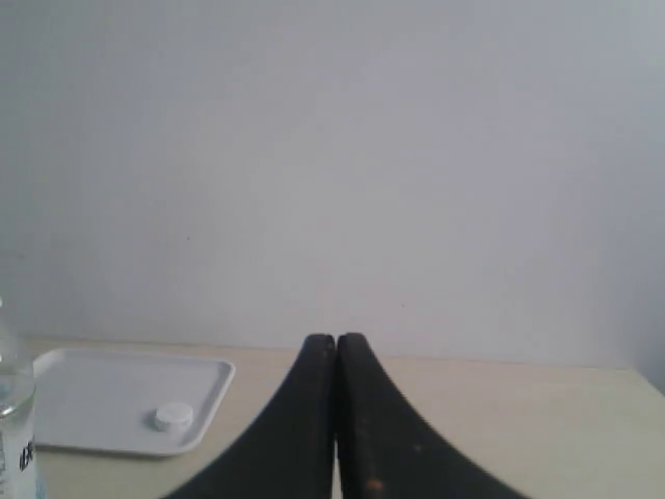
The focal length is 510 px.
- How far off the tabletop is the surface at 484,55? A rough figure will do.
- around 41 cm
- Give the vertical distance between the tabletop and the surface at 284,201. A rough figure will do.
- around 22 cm
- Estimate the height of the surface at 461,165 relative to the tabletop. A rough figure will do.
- around 28 cm
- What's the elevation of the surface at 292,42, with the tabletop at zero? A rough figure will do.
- around 42 cm
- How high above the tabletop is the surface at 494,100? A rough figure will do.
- around 36 cm
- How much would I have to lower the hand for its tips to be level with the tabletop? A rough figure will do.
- around 29 cm
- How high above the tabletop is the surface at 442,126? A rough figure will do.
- around 33 cm
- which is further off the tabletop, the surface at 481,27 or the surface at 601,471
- the surface at 481,27
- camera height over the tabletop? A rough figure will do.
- around 35 cm
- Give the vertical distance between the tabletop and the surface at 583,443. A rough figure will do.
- around 0 cm
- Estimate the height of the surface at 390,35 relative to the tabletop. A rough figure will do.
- around 43 cm
